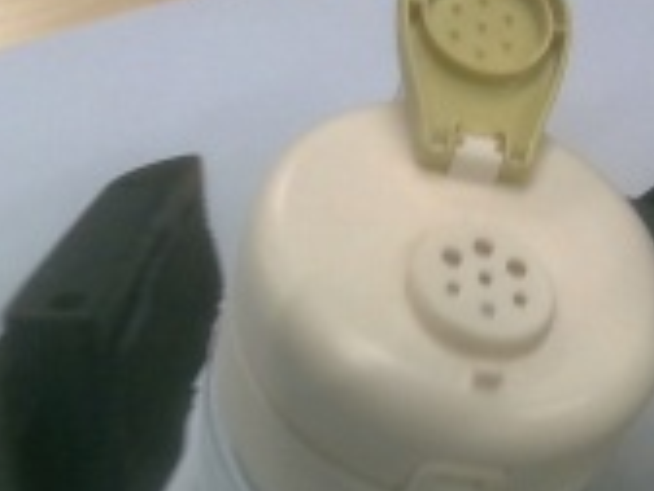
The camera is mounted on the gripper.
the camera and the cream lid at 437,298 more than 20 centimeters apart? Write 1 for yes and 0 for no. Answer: 0
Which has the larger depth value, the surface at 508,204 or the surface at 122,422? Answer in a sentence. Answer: Measured from the camera, the farther of the surface at 508,204 and the surface at 122,422 is the surface at 508,204.
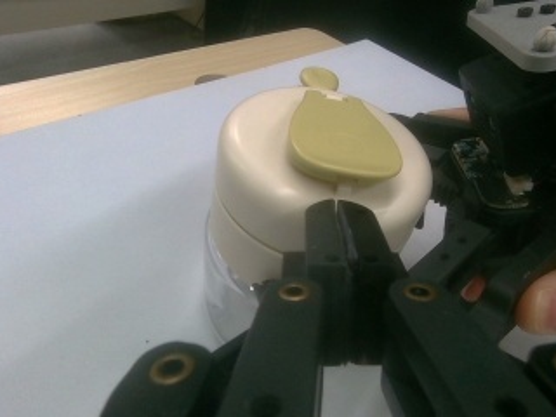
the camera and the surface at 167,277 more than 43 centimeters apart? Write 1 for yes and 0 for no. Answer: 0
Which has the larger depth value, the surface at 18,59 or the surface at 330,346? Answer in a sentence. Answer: Measured from the camera, the farther of the surface at 18,59 and the surface at 330,346 is the surface at 18,59.
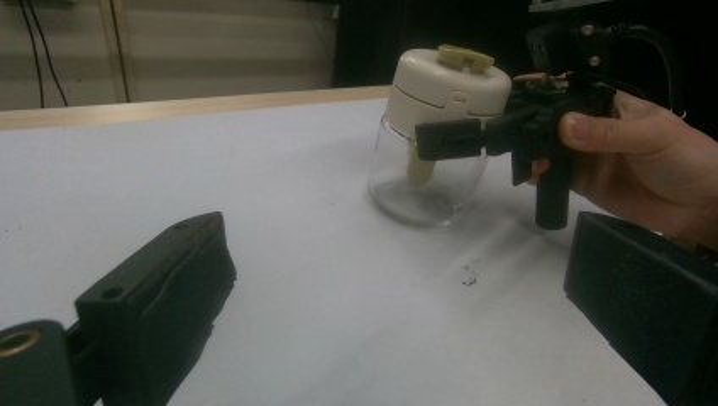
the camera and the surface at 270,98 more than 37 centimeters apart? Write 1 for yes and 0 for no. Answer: 1
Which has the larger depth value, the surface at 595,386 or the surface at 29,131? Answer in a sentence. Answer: Measured from the camera, the farther of the surface at 595,386 and the surface at 29,131 is the surface at 29,131.
